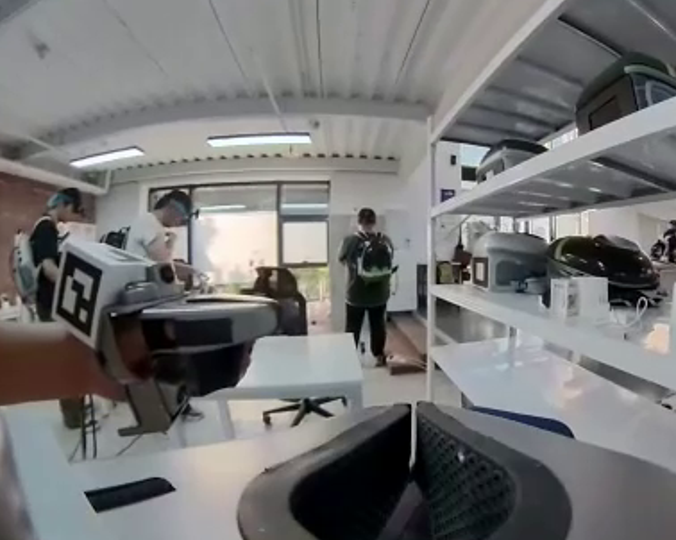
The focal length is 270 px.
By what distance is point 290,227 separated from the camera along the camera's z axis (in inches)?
201.93

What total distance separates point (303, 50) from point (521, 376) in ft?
9.428

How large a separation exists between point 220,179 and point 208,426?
4302 millimetres

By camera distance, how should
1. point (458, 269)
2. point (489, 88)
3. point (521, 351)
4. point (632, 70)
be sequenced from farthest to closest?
point (458, 269) → point (521, 351) → point (489, 88) → point (632, 70)

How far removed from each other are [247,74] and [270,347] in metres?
2.560

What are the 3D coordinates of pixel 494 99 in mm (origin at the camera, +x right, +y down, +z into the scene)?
(629, -753, 911)

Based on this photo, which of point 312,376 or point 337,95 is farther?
point 337,95

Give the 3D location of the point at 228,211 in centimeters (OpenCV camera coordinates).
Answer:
(-207.7, -106.6, 506.5)

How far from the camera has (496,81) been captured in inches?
31.11

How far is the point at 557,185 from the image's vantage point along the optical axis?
676 millimetres

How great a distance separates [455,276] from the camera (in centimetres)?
422.3

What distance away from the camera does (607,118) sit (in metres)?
0.393

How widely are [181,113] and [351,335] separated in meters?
3.124

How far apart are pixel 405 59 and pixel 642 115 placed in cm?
241.8

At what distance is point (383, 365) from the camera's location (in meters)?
2.910

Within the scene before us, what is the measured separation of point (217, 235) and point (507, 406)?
525.8 cm

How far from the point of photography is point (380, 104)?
2.772 meters

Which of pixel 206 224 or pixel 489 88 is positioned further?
pixel 206 224

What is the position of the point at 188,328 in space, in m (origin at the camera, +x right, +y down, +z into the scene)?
(-0.096, 0.036, 0.169)

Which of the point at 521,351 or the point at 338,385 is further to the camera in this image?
the point at 521,351

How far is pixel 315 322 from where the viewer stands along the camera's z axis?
4926mm

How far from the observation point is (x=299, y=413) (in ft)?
6.155

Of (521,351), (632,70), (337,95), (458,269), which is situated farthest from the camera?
(458,269)
